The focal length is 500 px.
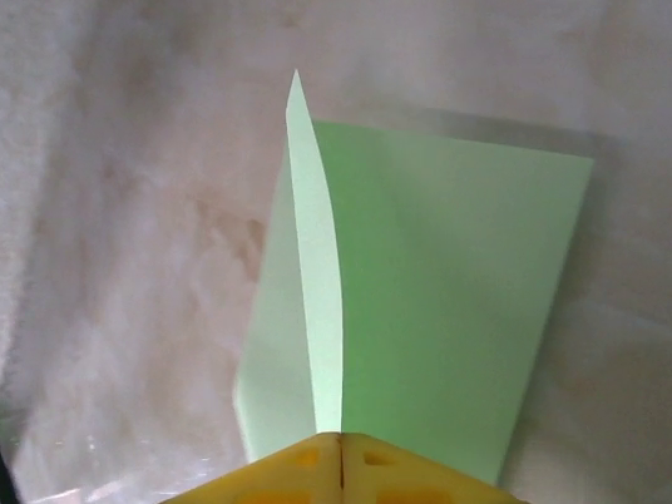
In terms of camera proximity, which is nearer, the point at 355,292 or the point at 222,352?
the point at 355,292

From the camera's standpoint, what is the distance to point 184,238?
0.667 feet

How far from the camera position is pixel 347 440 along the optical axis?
8.5 cm

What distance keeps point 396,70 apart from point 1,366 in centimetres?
41.3

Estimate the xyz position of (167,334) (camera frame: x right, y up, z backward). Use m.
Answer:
(-0.072, -0.035, -0.210)

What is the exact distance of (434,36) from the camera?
12.5 cm

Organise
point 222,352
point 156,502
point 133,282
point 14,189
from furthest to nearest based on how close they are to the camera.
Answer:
point 14,189
point 133,282
point 156,502
point 222,352

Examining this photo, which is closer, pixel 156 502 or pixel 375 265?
pixel 375 265

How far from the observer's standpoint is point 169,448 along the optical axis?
205 millimetres

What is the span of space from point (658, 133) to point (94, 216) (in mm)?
263

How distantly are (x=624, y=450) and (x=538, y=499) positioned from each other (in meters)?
0.02

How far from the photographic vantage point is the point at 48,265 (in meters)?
0.32

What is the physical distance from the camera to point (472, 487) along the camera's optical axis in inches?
2.70

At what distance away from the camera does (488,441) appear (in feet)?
0.35

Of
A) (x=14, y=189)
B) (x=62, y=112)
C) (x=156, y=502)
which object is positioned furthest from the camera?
(x=14, y=189)

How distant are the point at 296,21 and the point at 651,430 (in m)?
0.15

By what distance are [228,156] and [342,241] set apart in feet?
0.26

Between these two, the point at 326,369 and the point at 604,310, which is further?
the point at 326,369

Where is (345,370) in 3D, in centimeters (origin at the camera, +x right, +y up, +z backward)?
(0.2, -3.0, -12.2)

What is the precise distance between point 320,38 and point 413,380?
106mm

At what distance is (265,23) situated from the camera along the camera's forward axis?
0.568 ft

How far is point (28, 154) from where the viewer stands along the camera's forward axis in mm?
360

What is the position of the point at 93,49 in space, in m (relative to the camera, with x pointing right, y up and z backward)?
(-0.137, 0.114, -0.282)
